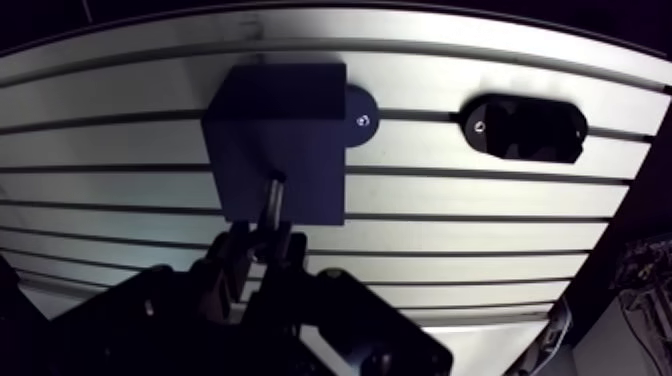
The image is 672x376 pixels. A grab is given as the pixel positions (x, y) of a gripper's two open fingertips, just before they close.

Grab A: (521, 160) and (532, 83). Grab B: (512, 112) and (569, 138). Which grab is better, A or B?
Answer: A

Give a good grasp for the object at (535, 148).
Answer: [[498, 78], [500, 171]]

